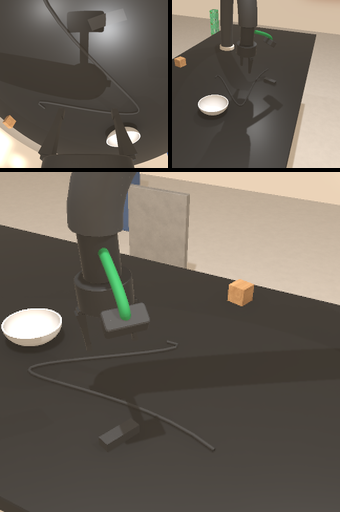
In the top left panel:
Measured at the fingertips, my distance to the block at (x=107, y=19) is 14 centimeters.
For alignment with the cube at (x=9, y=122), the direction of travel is left.
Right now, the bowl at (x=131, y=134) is 26 centimeters from the gripper tips.
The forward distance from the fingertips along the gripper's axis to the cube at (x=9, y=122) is 8 centimeters.
